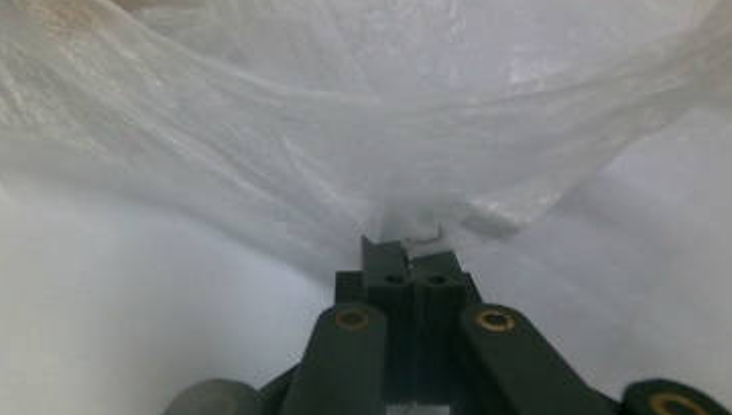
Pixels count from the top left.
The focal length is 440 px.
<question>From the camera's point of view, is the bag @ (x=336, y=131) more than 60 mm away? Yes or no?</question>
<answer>Yes</answer>
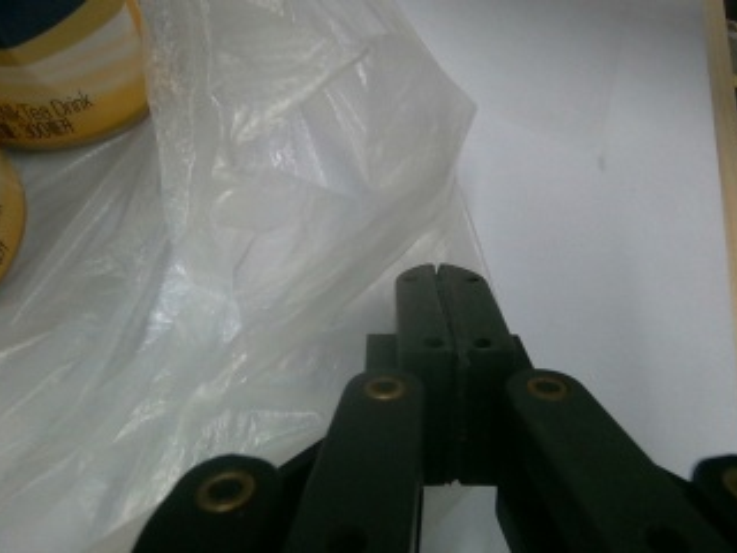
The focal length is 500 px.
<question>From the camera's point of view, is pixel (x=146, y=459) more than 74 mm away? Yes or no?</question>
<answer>Yes</answer>
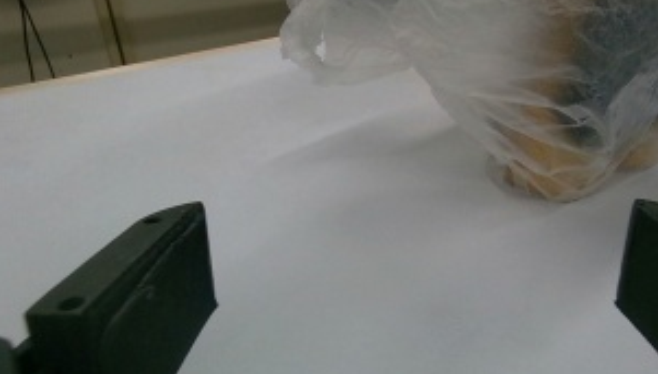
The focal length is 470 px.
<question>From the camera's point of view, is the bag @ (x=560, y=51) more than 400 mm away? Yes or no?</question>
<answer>No</answer>
